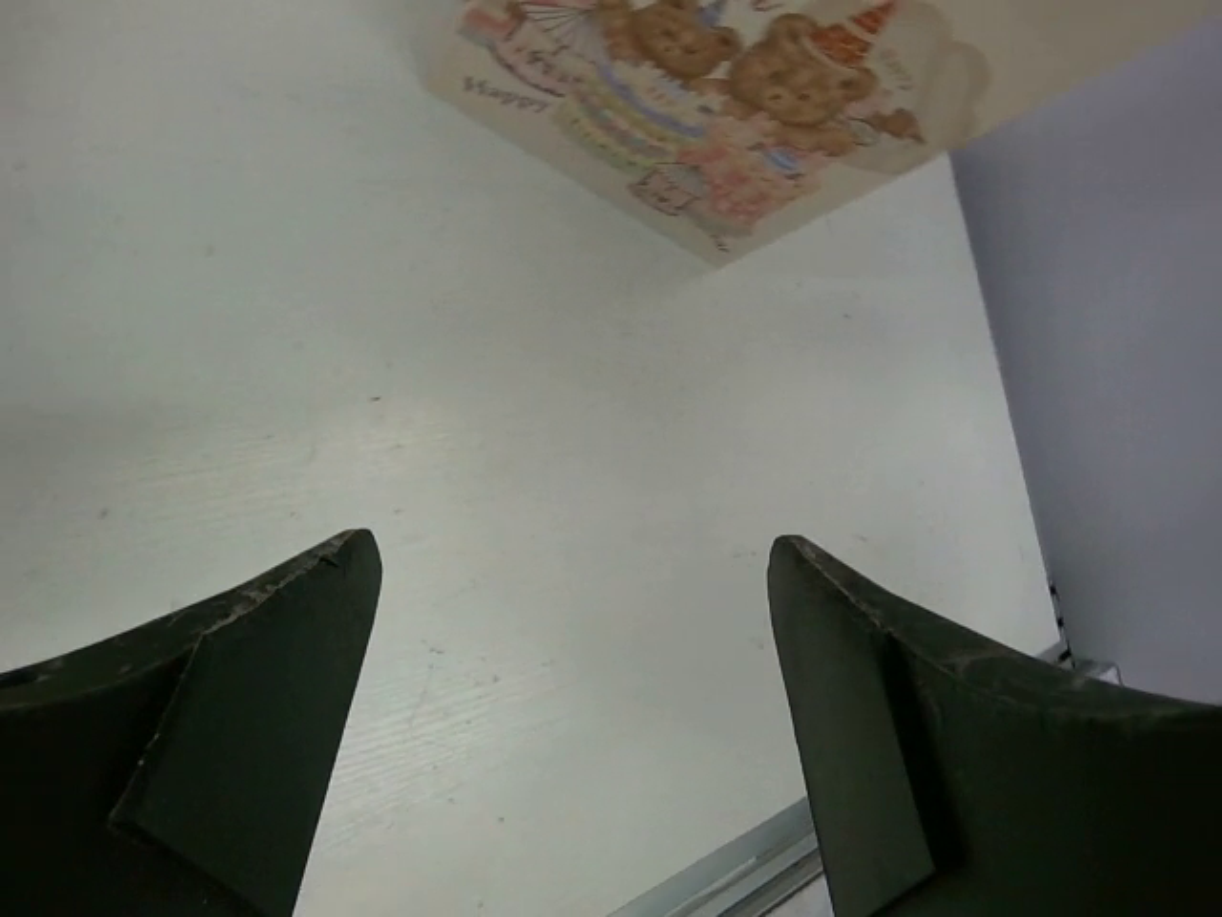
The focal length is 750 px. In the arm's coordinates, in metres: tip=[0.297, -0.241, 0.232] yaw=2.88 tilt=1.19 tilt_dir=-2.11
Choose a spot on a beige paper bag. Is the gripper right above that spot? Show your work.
Beige paper bag: pixel (728, 119)
Going straight down, the gripper lands at: (303, 593)
Gap right in the picture ≈ 0.149 m
Gap up in the picture ≈ 0.227 m
Picture right, in the arm's axes = (cos(yaw), sin(yaw)) = (cos(2.88), sin(2.88)) = (-0.966, 0.259)
Picture up, in the arm's axes = (-sin(yaw), cos(yaw)) = (-0.259, -0.966)
Move = gap right * picture right + gap up * picture up = 0.149 * (-0.966, 0.259) + 0.227 * (-0.259, -0.966) = (-0.203, -0.181) m
New position = tip + move = (0.297, -0.241) + (-0.203, -0.181) = (0.094, -0.422) m
Distance to move = sqrt((-0.203)^2 + (-0.181)^2) = 0.272 m
Lined up (within 0.02 m)? 0.272 >= 0.02, so no
